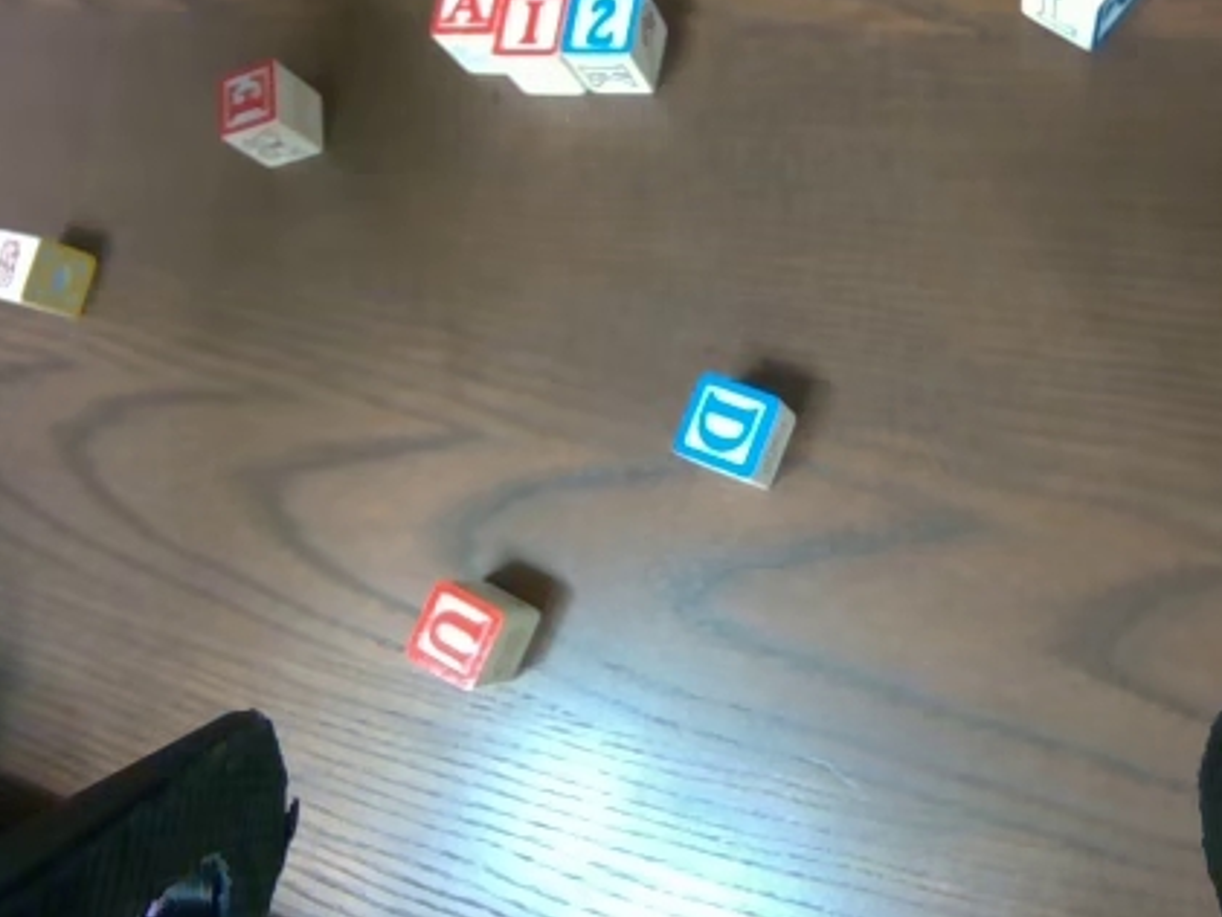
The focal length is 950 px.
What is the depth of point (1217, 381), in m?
0.307
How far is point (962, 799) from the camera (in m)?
0.308
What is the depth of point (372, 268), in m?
0.402
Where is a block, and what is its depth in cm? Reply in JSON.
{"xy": [268, 103], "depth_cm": 39.2}
